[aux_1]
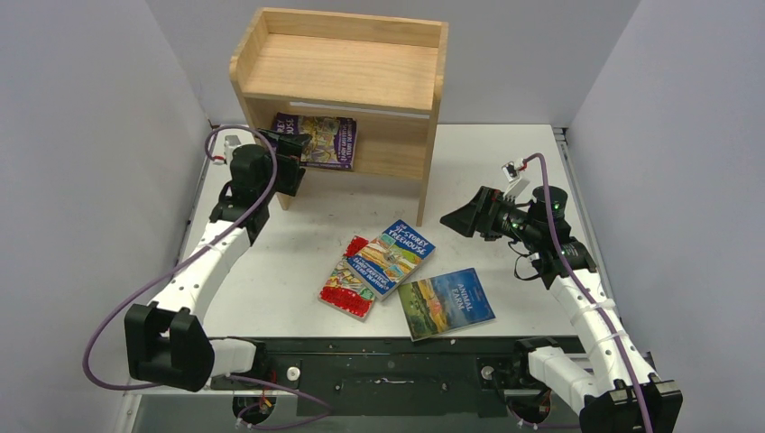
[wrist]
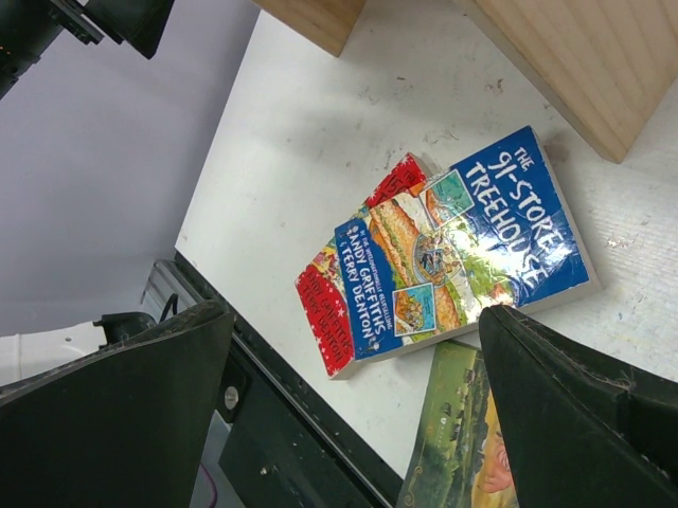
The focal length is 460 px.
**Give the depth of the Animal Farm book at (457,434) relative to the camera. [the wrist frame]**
14.1 in

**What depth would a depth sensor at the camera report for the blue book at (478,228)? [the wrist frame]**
13.6 in

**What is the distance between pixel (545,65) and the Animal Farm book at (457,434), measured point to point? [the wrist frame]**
10.8 in

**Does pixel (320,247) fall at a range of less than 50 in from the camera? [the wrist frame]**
Yes

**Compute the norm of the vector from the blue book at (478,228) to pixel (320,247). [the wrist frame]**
9.2 in

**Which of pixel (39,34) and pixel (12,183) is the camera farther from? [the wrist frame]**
Pixel (12,183)

